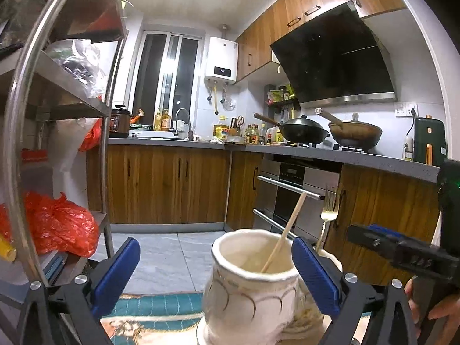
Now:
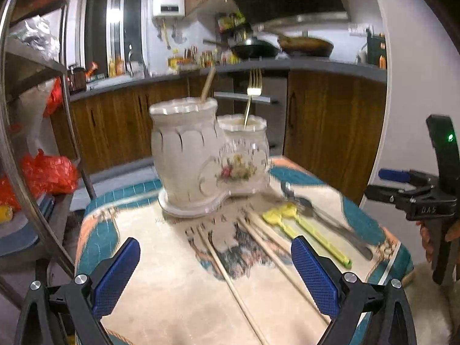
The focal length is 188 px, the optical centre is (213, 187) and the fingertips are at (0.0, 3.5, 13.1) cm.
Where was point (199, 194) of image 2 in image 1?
out of view
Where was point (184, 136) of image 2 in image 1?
[261, 304]
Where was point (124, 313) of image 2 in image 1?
out of view
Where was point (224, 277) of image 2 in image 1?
out of view
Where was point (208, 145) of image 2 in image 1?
[284, 311]
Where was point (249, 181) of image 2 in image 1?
[306, 327]
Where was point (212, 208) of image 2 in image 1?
out of view
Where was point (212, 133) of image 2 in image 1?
[292, 296]
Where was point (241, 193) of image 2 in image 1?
[293, 338]
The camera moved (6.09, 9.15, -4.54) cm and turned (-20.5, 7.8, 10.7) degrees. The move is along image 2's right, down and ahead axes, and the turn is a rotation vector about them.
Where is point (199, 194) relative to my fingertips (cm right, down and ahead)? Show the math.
In image 1: out of view, so can't triangulate
Depth by eye ~ 24.0 cm
Right of the camera = (x - centre x) * depth / focal length = (199 - 213) * 24.0 / 188 = -1.8 cm
Down from the camera = (y - centre y) * depth / focal length = (194 - 187) * 24.0 / 188 = 0.9 cm
Offset = (right, down, depth) - fingertips = (-1.8, 0.9, 24.0) - (0.0, 3.5, 13.1) = (-1.8, -2.6, 10.9) cm
Between the fingers? no
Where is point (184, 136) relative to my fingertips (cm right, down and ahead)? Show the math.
In image 1: (261, 304)
Lens distortion: too large to triangulate
Depth by eye ~ 19.5 cm
Right of the camera ~ -3.1 cm
Down from the camera ~ -5.5 cm
Offset = (right, down, depth) - fingertips = (-3.1, -5.5, 19.5) - (0.0, 3.5, 13.1) = (-3.1, -9.0, 6.4) cm
Between the fingers? no
